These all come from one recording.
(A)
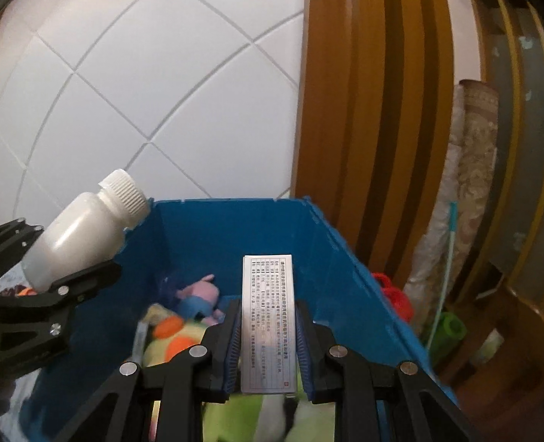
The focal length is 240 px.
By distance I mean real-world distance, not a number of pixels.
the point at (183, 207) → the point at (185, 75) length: 0.386 meters.
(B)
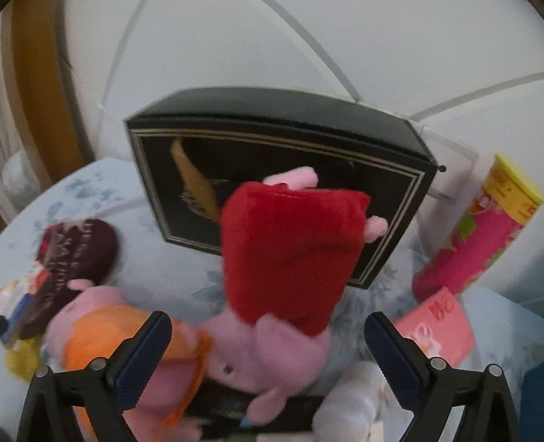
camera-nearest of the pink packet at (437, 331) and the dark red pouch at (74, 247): The pink packet.
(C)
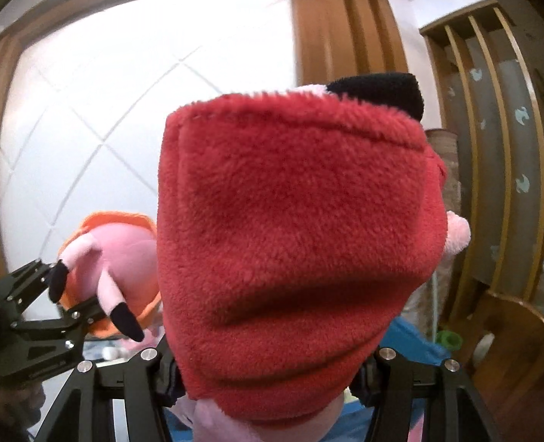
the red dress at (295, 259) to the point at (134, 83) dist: 0.977 meters.
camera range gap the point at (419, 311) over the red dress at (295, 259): 0.879 meters.
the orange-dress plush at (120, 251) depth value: 0.148 meters.
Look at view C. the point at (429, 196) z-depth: 0.052 meters.
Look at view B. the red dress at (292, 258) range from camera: 0.127 meters.
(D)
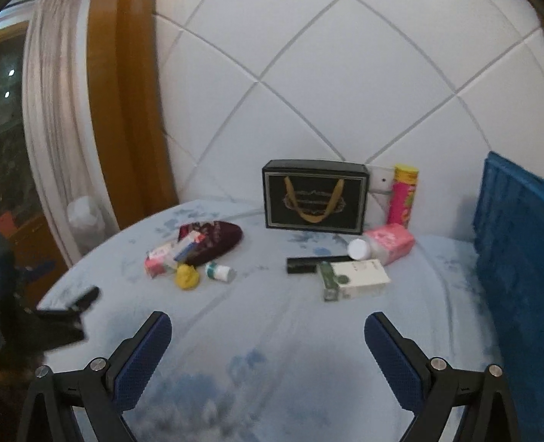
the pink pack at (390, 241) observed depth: 0.491 meters.
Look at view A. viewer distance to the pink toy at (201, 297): 0.549 meters.
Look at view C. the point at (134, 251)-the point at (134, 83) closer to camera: The point at (134, 251).
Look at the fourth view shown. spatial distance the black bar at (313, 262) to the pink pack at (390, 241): 0.186 meters.
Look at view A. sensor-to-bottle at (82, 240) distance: 0.112 meters.
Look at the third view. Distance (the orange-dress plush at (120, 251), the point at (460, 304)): 1.474 meters.
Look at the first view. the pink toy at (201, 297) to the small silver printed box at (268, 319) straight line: 0.498 meters.
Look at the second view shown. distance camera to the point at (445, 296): 0.193 meters.
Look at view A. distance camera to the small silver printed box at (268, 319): 0.106 meters.
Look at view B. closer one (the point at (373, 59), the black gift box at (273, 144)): The black gift box at (273, 144).
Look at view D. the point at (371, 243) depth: 0.514 meters.
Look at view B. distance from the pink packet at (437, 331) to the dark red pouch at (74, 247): 0.477 meters.
